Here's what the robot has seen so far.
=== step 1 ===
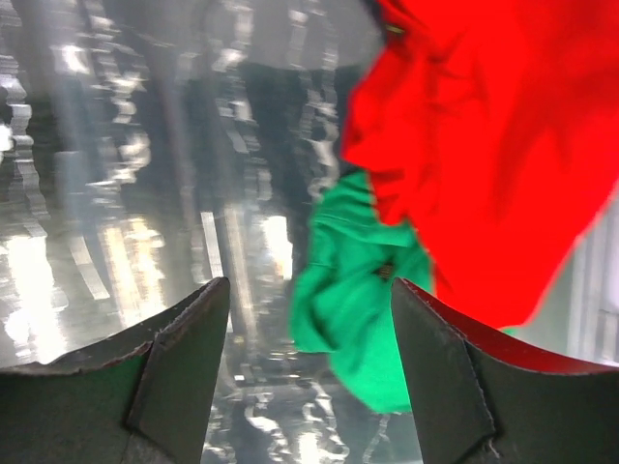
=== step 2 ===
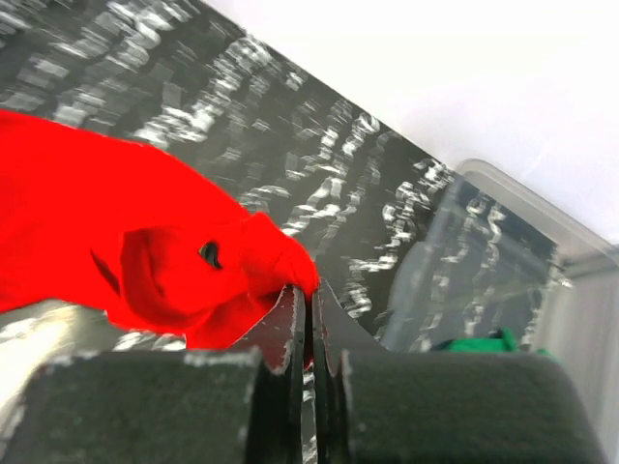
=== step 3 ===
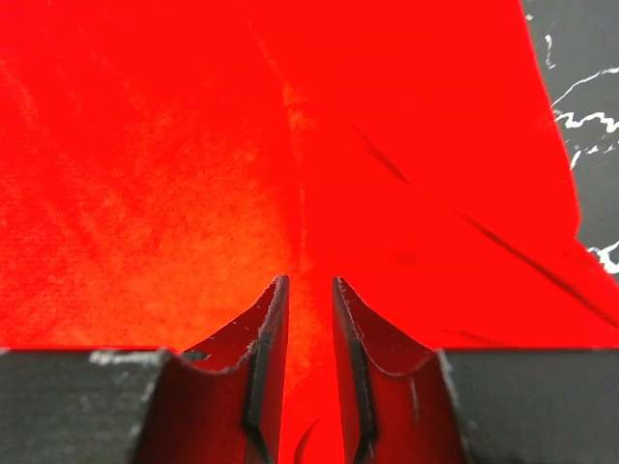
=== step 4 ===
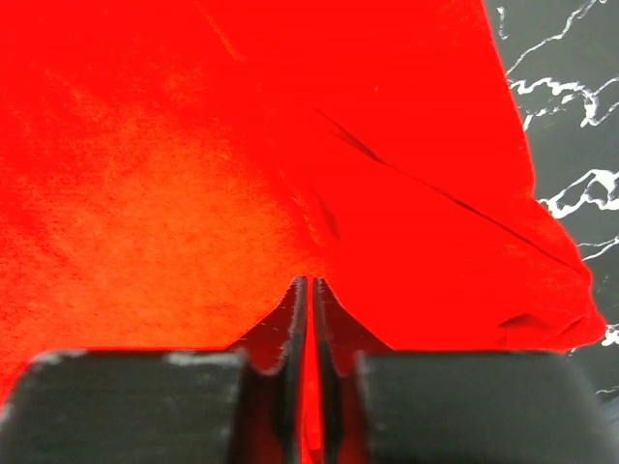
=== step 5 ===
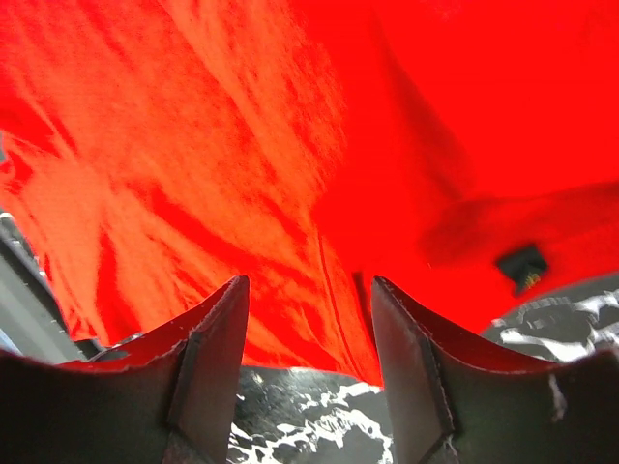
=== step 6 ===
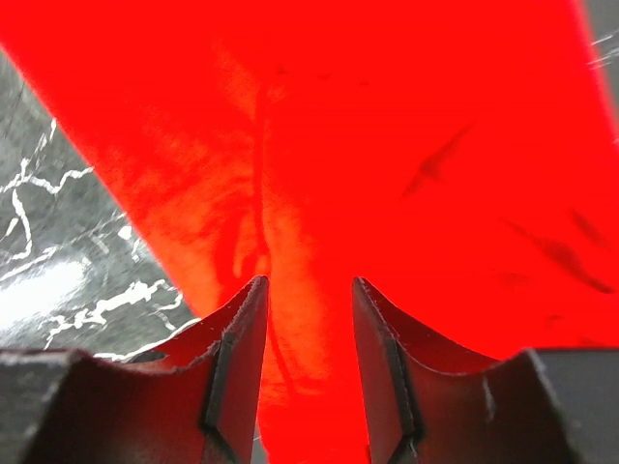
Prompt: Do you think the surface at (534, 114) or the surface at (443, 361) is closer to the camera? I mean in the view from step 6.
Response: The surface at (443, 361)

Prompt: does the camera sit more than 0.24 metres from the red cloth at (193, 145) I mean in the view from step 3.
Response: No

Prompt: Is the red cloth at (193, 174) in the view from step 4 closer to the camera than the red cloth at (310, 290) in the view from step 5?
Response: Yes

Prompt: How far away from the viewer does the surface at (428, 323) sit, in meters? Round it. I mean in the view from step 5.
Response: 0.10 metres

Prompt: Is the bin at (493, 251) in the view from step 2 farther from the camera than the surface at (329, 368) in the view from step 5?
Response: Yes

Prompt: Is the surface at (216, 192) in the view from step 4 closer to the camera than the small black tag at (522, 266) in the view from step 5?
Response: No

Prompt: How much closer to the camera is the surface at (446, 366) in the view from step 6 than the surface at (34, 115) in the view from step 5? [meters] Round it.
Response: 0.18 metres

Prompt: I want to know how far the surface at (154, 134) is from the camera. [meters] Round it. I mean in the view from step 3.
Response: 0.17 metres

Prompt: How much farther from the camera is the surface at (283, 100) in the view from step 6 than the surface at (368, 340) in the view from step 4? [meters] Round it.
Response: 0.09 metres

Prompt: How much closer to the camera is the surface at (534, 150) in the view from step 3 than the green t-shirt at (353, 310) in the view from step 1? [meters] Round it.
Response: 0.13 metres

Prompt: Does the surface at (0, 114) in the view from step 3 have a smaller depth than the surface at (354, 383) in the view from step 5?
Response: Yes

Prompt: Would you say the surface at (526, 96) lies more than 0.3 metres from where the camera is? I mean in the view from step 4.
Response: No

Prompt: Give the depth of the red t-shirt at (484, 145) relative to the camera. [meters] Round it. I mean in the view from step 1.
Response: 0.23 metres

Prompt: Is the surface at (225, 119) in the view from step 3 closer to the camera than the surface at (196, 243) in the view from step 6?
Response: Yes

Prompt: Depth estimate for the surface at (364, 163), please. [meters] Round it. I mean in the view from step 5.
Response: 0.16 metres

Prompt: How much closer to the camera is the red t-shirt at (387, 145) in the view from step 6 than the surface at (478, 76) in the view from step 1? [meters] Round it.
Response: 0.06 metres

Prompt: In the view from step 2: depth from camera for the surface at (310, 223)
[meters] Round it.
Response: 0.52 metres

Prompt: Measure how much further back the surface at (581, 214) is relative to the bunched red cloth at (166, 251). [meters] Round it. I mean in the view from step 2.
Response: 0.33 metres

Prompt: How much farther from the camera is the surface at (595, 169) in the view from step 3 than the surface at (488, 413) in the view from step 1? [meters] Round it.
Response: 0.10 metres

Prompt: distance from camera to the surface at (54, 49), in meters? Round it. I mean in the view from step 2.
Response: 0.50 metres

